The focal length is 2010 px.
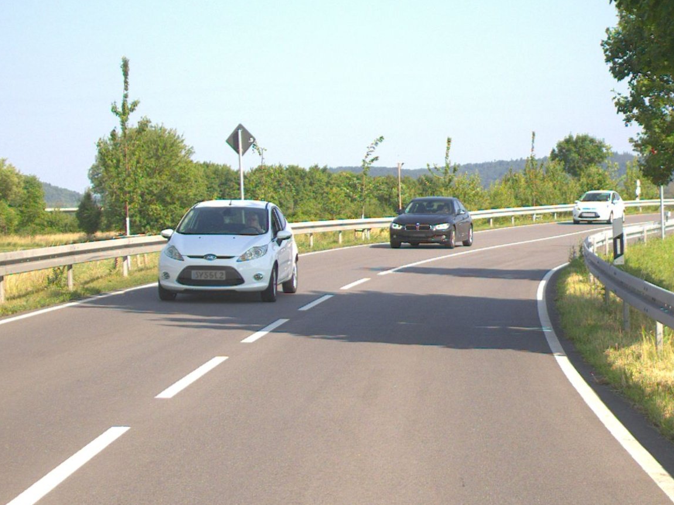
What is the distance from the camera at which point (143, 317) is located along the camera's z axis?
24929 mm

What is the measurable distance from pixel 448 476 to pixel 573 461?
1020 millimetres

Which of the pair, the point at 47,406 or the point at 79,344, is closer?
the point at 47,406

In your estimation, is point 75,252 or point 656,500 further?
point 75,252

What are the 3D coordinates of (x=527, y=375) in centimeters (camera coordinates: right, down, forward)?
(167, 108, 1754)

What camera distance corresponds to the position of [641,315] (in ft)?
73.6

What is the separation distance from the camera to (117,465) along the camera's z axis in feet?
37.4

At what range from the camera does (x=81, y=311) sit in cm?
2618

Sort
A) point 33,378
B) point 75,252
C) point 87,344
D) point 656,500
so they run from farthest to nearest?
point 75,252, point 87,344, point 33,378, point 656,500

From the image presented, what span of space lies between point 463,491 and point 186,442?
278 cm

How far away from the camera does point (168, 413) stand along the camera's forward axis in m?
14.3

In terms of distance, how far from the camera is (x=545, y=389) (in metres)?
16.2

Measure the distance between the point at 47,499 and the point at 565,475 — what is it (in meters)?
2.95

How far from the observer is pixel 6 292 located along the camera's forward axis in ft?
89.6

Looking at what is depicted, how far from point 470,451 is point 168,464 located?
6.37 feet

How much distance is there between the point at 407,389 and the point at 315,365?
8.20 ft

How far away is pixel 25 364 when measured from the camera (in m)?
18.5

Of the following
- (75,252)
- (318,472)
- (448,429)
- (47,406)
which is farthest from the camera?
(75,252)

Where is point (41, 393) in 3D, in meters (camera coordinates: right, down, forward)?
(-2.28, 1.08, 15.63)

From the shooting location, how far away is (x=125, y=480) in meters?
11.0

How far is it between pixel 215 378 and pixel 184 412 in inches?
104

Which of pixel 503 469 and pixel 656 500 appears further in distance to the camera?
pixel 503 469

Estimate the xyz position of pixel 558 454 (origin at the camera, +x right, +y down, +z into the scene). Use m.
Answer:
(1.34, 1.21, 12.12)
